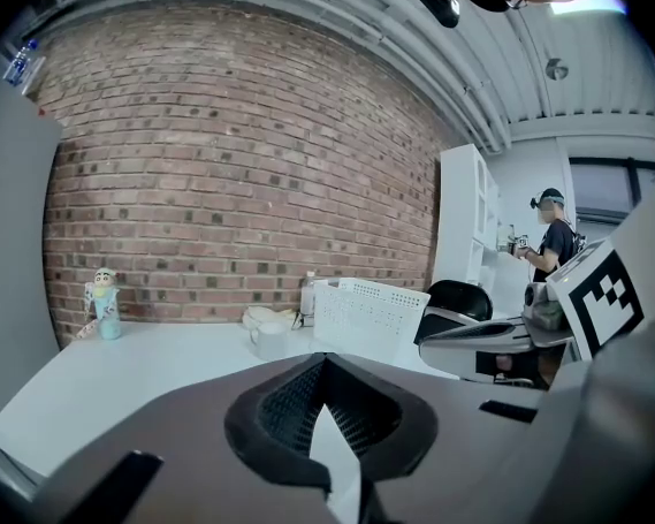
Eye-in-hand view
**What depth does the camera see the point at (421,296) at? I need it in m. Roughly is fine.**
0.58

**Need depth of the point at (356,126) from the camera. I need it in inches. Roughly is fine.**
31

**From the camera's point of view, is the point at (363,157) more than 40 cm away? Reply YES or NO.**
YES

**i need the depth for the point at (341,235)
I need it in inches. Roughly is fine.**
32

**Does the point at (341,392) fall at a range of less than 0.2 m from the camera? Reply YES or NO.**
YES

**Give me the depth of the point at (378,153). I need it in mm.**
860

